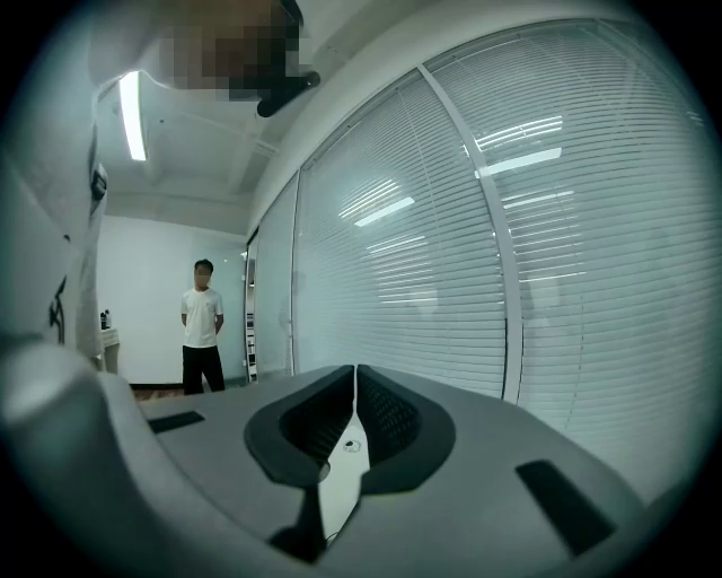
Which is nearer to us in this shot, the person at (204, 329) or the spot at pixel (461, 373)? the spot at pixel (461, 373)
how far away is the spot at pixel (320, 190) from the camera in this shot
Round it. 37 inches
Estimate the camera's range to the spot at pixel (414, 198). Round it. 20 inches
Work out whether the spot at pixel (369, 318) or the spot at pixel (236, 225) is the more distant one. the spot at pixel (236, 225)
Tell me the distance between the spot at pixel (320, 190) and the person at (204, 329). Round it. 88 inches
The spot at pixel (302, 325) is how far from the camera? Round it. 38 inches
